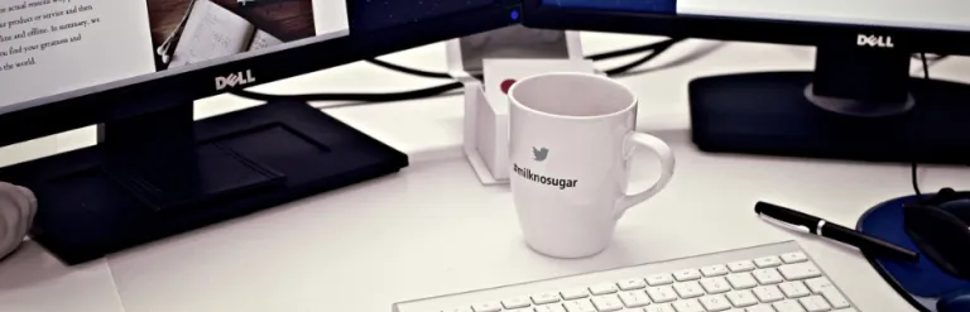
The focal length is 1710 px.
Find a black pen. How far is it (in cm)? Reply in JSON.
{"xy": [834, 231], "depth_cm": 102.3}
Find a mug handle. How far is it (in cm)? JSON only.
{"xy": [664, 168], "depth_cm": 97.1}
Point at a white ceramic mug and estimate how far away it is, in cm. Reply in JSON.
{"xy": [575, 161], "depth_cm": 95.3}
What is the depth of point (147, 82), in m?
1.01
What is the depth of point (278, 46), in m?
1.05
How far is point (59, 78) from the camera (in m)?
0.98
